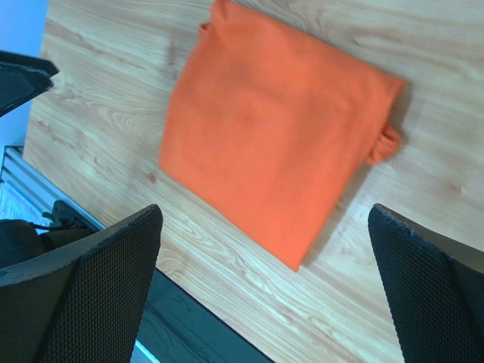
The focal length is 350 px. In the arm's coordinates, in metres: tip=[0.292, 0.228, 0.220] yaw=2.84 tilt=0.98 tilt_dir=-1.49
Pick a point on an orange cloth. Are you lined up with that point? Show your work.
Orange cloth: pixel (276, 127)
Going straight down, the gripper lands at: (377, 184)
Offset right in the image ≈ -0.089 m
Offset up in the image ≈ 0.058 m
Image right, in the arm's axes = (cos(yaw), sin(yaw)) = (cos(2.84), sin(2.84)) = (-0.955, 0.297)
Image up, in the arm's axes = (-sin(yaw), cos(yaw)) = (-0.297, -0.955)
Move = offset right · image right + offset up · image up = -0.089 · (-0.955, 0.297) + 0.058 · (-0.297, -0.955) = (0.068, -0.082) m
Goal = tip + move = (0.292, 0.228) + (0.068, -0.082) = (0.360, 0.146) m
Length of the move = √(0.068² + (-0.082)²) = 0.107 m
Lined up (within 0.02 m)? 0.107 ≥ 0.02, so no
